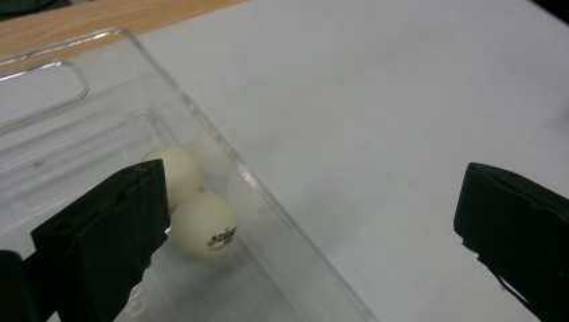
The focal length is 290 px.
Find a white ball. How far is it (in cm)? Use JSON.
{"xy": [204, 216], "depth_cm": 16.1}
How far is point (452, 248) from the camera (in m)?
0.224
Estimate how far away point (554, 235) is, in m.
0.061
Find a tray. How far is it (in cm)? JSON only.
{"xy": [95, 108], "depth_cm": 22.8}
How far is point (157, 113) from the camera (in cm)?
23.6
